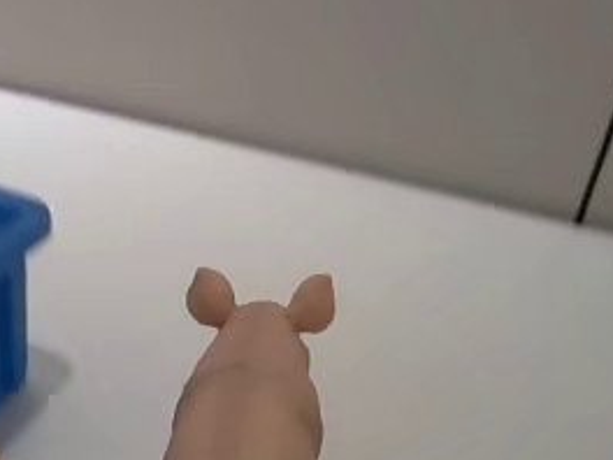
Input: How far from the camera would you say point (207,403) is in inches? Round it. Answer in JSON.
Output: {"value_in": 7}
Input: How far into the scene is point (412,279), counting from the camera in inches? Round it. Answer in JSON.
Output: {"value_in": 18}
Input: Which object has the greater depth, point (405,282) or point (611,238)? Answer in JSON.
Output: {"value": "point (611,238)"}
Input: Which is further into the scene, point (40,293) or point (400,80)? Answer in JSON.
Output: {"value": "point (400,80)"}
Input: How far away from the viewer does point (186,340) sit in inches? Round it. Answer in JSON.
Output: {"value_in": 15}
